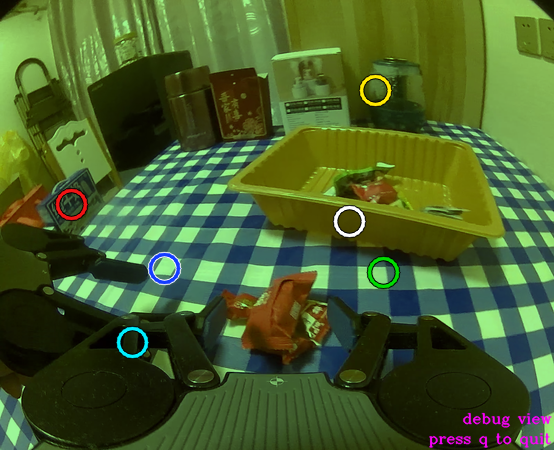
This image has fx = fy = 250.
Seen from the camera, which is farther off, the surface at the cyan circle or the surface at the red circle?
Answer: The surface at the red circle.
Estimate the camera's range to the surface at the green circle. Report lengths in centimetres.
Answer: 22.7 cm.
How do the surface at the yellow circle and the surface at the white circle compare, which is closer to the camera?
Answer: The surface at the white circle.
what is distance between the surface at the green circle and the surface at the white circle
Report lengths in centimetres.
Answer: 5.9 cm.
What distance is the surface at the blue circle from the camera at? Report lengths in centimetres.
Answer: 27.6 cm.
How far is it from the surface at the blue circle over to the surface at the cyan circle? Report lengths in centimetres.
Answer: 22.8 cm.
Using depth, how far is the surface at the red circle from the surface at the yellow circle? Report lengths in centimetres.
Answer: 93.4 cm.
